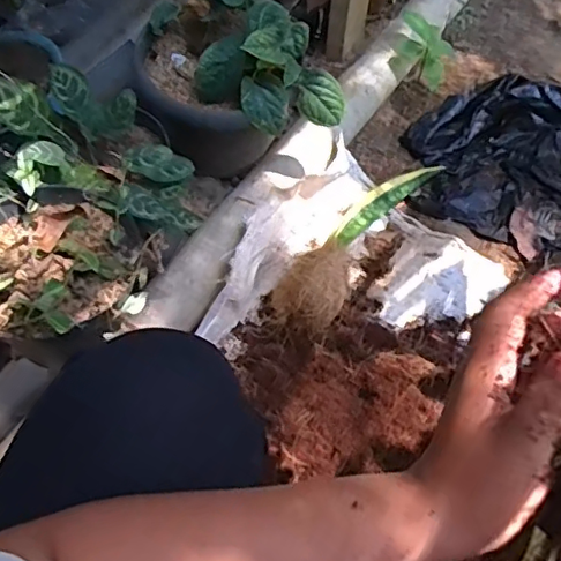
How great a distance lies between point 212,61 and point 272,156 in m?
0.21

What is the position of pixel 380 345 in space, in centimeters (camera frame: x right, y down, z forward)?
(13.1, 8.2, 88.4)

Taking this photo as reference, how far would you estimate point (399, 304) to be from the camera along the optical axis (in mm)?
948

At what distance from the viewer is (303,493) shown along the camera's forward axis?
0.35 m

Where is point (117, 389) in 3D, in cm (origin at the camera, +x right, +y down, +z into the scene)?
(-11.9, 7.8, 47.7)

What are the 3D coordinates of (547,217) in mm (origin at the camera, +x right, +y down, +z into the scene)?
(428, -105, 1060)

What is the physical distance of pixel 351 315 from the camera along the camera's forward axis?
36.45 inches

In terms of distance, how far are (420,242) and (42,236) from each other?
58.5 cm

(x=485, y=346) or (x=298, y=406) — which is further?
(x=298, y=406)

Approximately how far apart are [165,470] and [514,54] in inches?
43.16

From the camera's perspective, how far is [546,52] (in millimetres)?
1243

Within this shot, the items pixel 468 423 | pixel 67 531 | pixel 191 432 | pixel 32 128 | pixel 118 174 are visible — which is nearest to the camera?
pixel 468 423

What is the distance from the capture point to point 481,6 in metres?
1.28

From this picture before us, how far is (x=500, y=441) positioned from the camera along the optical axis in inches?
12.02

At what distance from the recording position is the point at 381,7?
1.14 metres

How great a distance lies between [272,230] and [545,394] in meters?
0.68

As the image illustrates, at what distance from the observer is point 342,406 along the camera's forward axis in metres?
0.84

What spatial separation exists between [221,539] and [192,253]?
568 millimetres

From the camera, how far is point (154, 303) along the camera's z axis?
835mm

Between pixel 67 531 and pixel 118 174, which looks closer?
pixel 67 531

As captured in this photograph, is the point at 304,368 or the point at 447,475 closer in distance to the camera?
the point at 447,475

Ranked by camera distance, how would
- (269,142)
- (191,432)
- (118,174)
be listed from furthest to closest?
(269,142), (118,174), (191,432)

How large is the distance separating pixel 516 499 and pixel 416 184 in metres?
0.80
